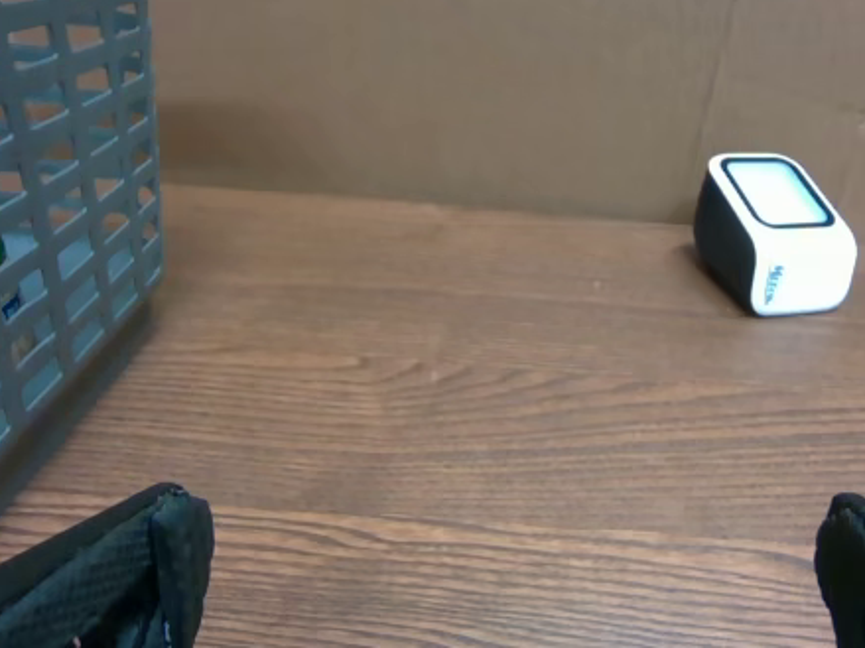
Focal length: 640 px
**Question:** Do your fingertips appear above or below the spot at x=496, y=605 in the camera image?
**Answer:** above

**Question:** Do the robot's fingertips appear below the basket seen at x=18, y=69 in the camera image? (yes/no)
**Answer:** yes

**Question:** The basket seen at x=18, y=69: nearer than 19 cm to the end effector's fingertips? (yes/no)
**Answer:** no

